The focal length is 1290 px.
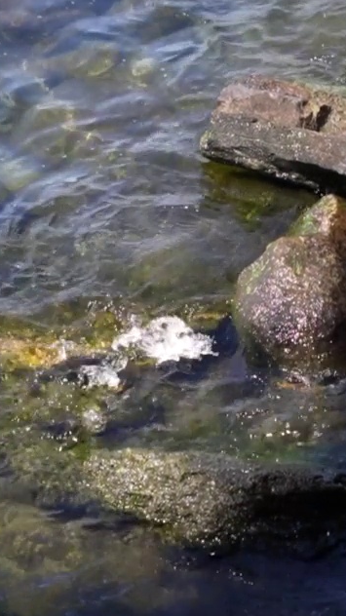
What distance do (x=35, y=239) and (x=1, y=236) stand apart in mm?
203

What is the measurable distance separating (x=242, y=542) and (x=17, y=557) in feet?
2.92

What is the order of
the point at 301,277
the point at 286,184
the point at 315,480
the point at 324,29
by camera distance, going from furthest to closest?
the point at 324,29, the point at 286,184, the point at 301,277, the point at 315,480

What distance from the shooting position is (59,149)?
305 inches

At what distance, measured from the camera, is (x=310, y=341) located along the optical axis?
571 cm

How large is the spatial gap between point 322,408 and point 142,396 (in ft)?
2.64

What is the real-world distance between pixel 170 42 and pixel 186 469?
172 inches

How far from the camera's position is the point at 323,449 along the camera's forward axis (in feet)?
17.4

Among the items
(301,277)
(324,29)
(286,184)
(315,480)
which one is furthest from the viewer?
(324,29)

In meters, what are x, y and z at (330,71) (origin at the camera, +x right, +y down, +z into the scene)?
(0.98, -1.47, 8.00)

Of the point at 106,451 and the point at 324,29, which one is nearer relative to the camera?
the point at 106,451

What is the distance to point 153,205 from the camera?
23.4ft

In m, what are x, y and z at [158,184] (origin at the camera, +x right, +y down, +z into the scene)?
(-0.08, -0.70, 7.30)

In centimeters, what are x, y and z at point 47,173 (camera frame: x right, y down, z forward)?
(-74, -78, 754)

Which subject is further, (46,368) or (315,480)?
(46,368)

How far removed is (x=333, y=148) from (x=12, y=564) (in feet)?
9.00

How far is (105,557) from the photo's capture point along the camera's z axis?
4.96 metres

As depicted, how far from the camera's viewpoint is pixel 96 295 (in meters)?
6.44

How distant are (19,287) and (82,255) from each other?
392mm

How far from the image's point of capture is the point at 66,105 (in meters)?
8.12

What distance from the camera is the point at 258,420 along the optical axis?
5.53 metres

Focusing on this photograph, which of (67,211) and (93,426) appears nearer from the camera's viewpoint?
(93,426)

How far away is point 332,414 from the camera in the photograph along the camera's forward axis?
5.48 meters
